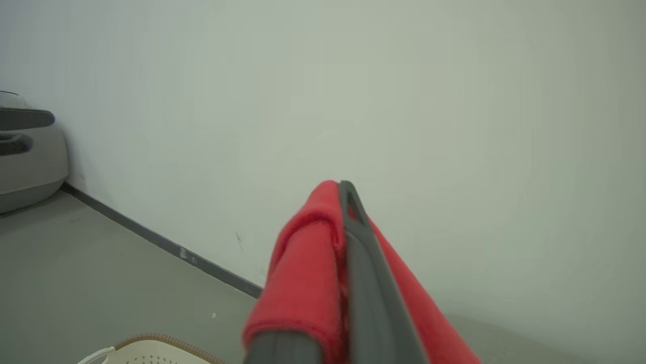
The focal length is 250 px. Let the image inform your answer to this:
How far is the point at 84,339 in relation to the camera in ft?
1.709

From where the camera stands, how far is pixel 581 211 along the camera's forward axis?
0.403 meters

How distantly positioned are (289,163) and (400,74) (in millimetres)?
298

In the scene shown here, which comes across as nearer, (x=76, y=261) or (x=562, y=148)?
(x=562, y=148)

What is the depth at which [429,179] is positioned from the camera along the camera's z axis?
482 mm

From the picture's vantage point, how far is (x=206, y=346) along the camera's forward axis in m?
0.580

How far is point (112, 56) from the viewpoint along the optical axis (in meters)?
0.698

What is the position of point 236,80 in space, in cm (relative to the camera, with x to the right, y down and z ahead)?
(-19.8, -23.2, 57.8)

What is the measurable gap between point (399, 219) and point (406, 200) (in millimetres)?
45

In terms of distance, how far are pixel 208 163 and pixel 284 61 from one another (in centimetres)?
34.3

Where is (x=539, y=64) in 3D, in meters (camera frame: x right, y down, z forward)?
(0.336, -0.180, 0.373)

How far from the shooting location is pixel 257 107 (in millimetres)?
578

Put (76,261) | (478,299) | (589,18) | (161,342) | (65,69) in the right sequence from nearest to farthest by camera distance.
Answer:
(589,18) → (161,342) → (478,299) → (76,261) → (65,69)

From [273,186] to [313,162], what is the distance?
0.422 feet

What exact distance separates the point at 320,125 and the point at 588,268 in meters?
0.561

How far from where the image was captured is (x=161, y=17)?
0.602 meters

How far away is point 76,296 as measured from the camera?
605mm

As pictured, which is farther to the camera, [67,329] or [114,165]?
[114,165]

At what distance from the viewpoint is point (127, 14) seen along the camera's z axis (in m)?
0.638

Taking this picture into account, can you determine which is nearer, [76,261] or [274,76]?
[274,76]

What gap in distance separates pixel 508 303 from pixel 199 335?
0.697 m

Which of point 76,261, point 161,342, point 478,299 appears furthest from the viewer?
point 76,261

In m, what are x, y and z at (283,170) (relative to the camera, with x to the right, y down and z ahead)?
(-0.093, -0.025, 0.597)
